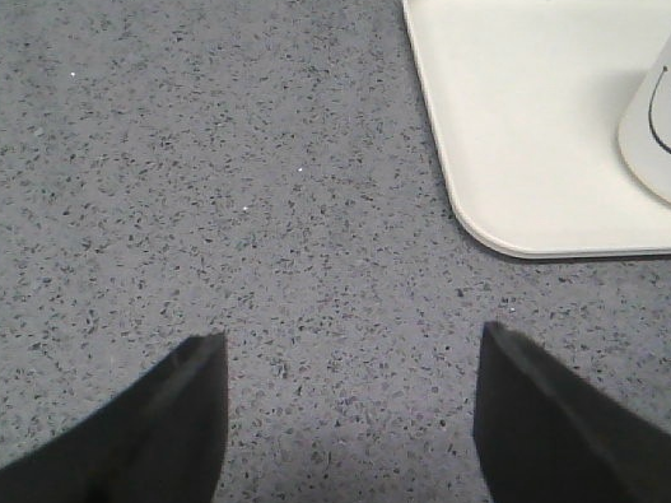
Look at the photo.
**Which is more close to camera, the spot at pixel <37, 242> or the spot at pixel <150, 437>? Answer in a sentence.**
From the camera's viewpoint, the closer of the spot at pixel <37, 242> and the spot at pixel <150, 437> is the spot at pixel <150, 437>.

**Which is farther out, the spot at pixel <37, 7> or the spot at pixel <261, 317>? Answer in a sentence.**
Comparing how far the spot at pixel <37, 7> and the spot at pixel <261, 317> are from the camera, the farther is the spot at pixel <37, 7>.

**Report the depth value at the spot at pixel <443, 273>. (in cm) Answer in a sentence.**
From the viewpoint of this photo, the spot at pixel <443, 273> is 28.4 cm away.

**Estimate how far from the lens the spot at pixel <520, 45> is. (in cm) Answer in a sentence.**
In this image, the depth of the spot at pixel <520, 45> is roughly 38.0 cm.

